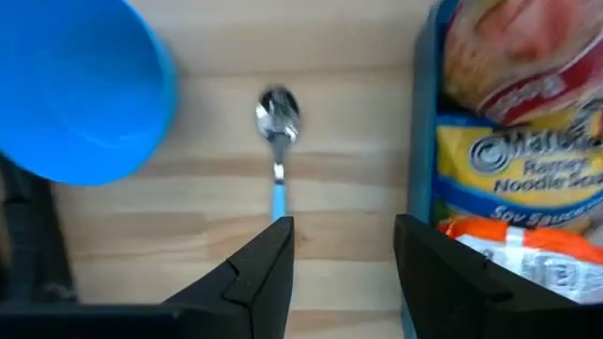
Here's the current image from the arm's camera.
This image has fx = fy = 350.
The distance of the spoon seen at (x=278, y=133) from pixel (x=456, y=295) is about 19.2 cm.
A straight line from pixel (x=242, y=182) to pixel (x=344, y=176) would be 7.6 cm long.
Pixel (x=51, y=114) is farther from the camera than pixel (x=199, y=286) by 18.1 cm.
